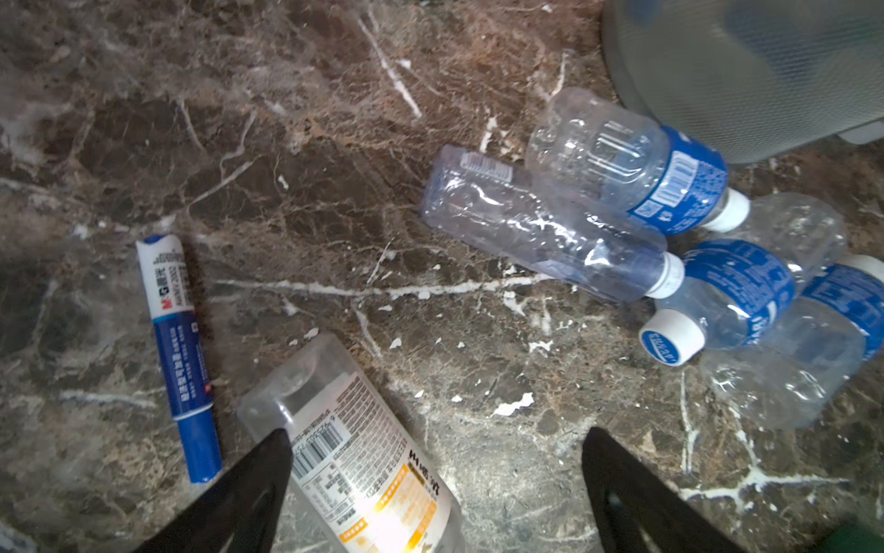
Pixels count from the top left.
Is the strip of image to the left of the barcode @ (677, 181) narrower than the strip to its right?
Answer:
no
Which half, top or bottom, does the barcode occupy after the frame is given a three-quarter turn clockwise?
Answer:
top
